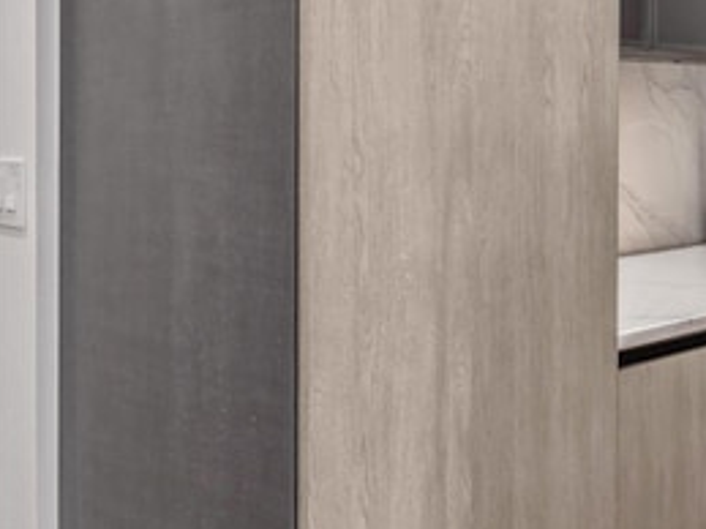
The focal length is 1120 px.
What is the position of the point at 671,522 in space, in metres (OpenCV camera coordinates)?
(0.54, 0.44, 2.06)

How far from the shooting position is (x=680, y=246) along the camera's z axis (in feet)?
10.6

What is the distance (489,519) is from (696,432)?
2.04 ft

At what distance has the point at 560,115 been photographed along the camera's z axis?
1.73 metres

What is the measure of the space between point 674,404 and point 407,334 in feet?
2.47

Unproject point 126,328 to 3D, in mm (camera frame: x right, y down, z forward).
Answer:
(-318, 90, 1569)

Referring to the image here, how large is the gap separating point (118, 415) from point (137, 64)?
0.50m

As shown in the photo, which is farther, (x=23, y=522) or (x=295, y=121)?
(x=23, y=522)

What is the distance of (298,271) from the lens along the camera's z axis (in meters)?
1.33

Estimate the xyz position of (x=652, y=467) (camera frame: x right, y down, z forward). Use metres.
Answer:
(0.50, 0.34, 2.00)

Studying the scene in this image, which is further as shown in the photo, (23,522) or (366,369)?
(23,522)

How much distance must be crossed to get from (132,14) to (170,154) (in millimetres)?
210

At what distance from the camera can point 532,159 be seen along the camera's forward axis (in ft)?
5.49

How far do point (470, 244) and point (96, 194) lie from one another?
54 cm

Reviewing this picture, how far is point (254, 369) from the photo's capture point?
1391 millimetres

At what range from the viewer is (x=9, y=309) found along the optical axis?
5.54ft

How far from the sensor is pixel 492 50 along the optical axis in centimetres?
158

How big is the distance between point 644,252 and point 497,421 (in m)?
1.56

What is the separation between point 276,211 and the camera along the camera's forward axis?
52.9 inches

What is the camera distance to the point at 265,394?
1.38m

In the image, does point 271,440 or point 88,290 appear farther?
point 88,290
